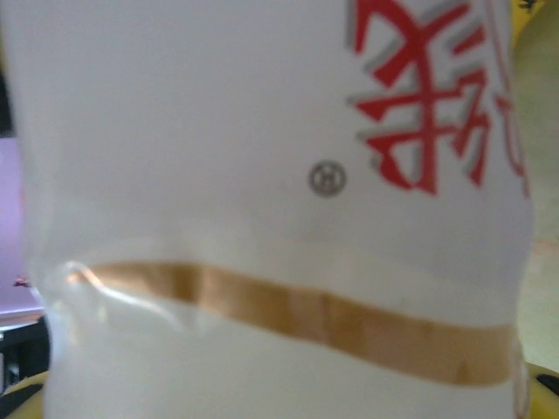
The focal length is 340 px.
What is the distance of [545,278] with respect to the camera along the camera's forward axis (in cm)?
14.6

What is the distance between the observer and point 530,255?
150 millimetres

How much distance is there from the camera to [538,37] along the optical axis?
153 mm

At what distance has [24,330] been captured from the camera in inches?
11.94

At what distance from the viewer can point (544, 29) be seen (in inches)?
5.96

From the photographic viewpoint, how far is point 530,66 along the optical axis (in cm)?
15.4

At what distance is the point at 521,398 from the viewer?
5.6 centimetres

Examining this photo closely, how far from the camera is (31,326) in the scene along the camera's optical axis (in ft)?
1.01

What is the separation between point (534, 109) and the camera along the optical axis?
0.15 m

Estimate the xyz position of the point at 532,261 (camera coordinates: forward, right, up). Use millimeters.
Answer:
(150, 112, -23)
